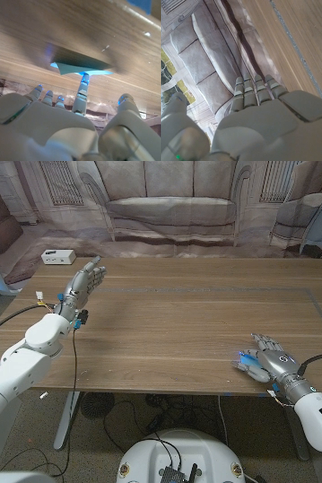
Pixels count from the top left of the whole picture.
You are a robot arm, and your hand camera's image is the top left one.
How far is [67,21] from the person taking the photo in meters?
0.079

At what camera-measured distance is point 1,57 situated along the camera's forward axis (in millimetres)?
196

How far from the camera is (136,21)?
0.230ft

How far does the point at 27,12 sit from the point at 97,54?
0.254 ft

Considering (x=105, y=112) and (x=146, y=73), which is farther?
(x=105, y=112)

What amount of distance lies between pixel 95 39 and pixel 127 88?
0.179 metres

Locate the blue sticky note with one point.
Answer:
(76, 67)

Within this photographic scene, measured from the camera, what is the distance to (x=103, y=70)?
0.151 m

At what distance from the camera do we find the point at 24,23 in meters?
0.088

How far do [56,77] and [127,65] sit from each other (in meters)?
0.200

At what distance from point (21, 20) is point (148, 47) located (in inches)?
4.42

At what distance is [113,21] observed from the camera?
0.237 feet

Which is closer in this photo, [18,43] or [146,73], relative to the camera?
[18,43]

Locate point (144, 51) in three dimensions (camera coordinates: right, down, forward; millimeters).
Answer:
(58, -25, 99)

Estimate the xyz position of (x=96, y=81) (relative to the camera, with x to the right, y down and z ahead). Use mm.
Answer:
(35, 3, 233)

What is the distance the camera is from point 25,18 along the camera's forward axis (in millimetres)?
83

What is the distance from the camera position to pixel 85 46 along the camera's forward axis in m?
0.107

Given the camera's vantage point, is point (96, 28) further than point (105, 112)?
No
